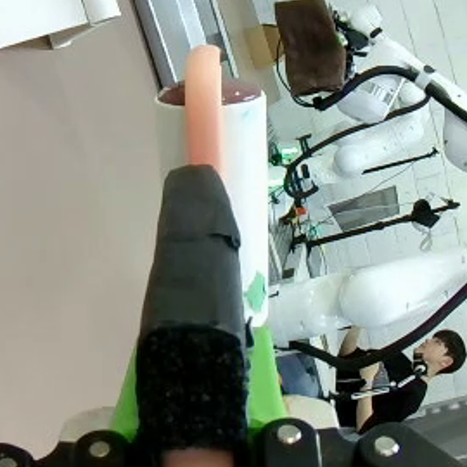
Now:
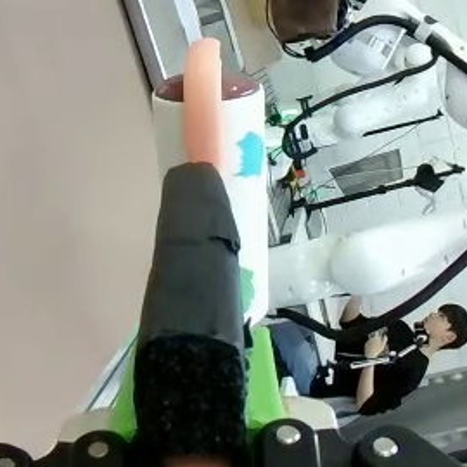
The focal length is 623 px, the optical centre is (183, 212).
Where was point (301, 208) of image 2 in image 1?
[302, 244]
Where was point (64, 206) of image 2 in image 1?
[116, 252]
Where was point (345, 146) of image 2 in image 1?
[344, 184]
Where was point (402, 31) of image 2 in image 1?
[402, 80]
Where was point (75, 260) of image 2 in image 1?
[126, 300]
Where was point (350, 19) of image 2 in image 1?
[355, 70]
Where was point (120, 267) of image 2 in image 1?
hidden
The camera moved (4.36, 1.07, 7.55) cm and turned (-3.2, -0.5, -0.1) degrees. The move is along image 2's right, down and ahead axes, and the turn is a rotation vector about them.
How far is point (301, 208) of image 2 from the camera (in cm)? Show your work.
Match in image 1: (302, 244)
Lens distortion: small
Without the rotation = (302, 244) rotated by (3.2, 0.5, 0.1) degrees = (307, 209)
Shift in x = 307 - 301 = 6 px, too small to triangulate
Depth by eye ≈ 288.0 cm
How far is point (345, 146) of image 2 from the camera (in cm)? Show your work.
Match in image 1: (344, 184)
Lens distortion: small
Without the rotation = (344, 184) rotated by (3.2, 0.5, 0.1) degrees = (351, 149)
Shift in x = 351 - 345 = 6 px, too small to triangulate
Depth by eye ≈ 301.5 cm
